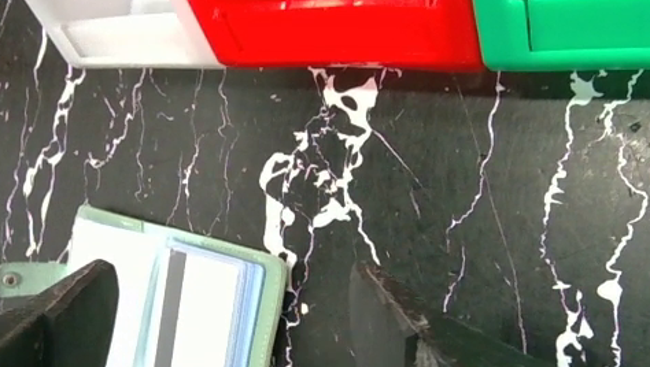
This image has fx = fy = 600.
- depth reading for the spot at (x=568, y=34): 190mm.
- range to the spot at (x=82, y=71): 379mm.
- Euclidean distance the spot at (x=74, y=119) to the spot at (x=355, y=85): 209mm.
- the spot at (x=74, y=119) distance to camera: 378mm.
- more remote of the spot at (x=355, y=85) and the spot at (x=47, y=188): The spot at (x=47, y=188).
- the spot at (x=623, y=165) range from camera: 210mm.
